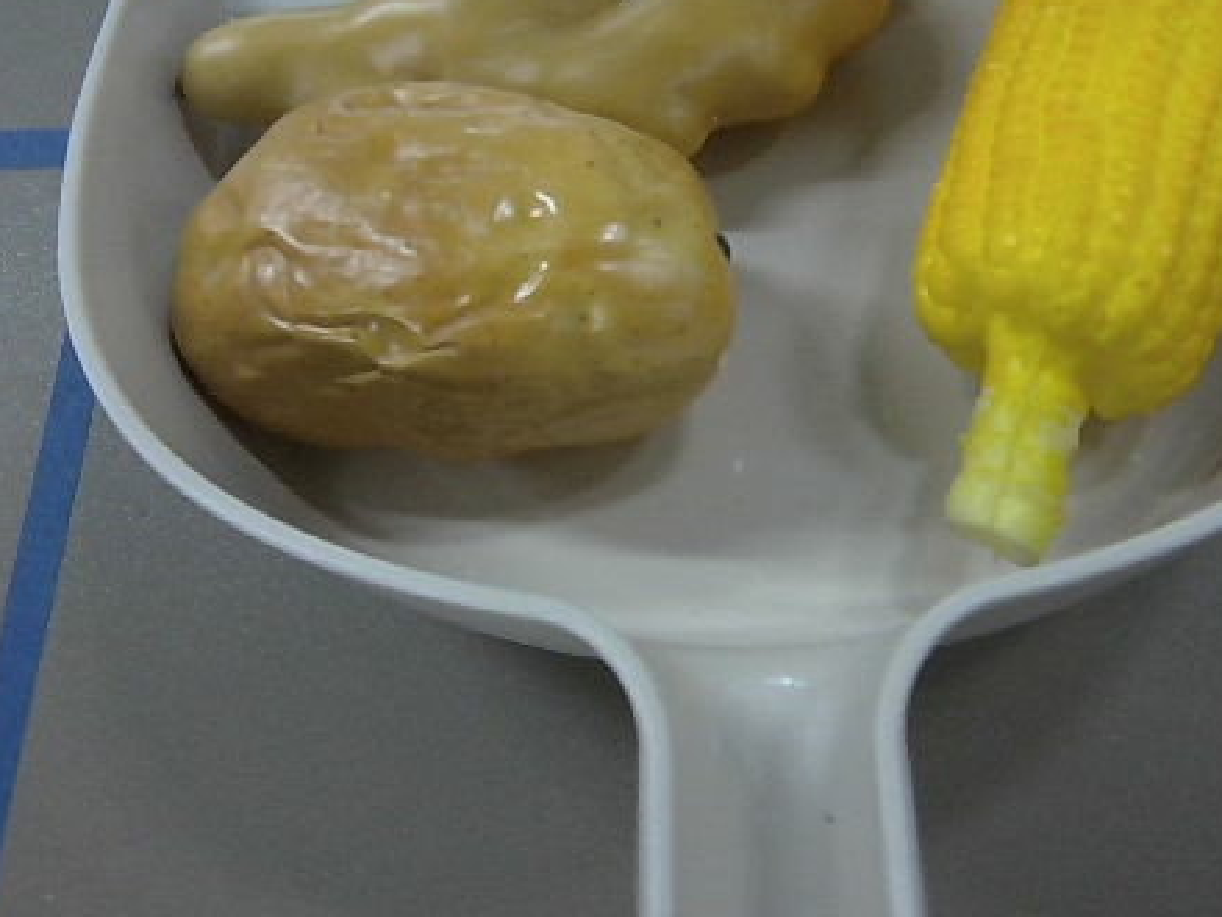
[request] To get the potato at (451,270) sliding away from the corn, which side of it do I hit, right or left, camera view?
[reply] right
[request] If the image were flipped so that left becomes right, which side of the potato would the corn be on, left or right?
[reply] left
